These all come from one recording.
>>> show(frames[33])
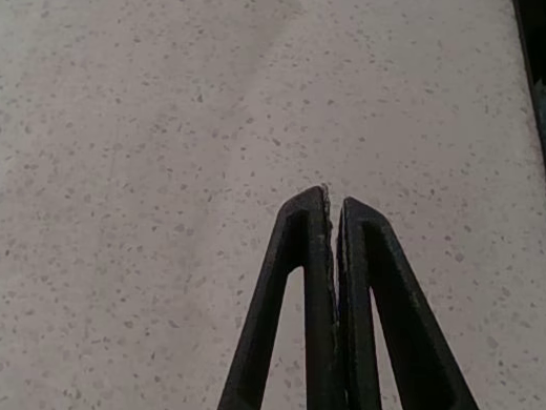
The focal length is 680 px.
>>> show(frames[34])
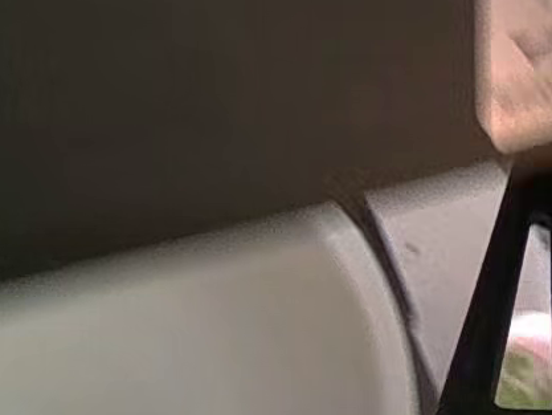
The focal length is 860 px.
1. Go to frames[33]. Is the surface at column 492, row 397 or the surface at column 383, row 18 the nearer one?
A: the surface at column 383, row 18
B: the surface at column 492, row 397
B
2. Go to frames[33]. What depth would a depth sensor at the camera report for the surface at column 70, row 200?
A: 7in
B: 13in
B
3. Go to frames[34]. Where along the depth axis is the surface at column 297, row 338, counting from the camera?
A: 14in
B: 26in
A
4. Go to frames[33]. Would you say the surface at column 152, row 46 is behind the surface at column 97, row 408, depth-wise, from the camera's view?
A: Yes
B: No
A
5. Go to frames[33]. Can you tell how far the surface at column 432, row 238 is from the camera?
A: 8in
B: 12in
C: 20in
B
